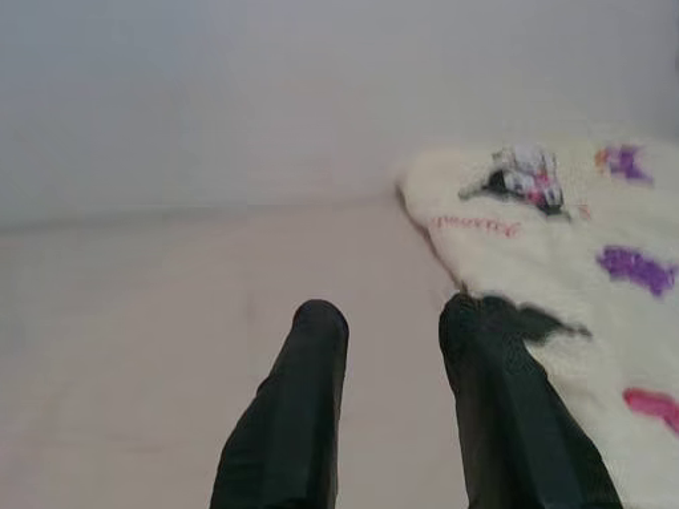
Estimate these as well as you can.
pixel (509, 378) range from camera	0.077 m
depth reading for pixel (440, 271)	0.878 m
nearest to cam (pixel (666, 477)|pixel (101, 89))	pixel (666, 477)
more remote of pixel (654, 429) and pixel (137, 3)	pixel (137, 3)
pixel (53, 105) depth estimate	0.949 m
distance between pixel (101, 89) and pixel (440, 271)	0.664 m
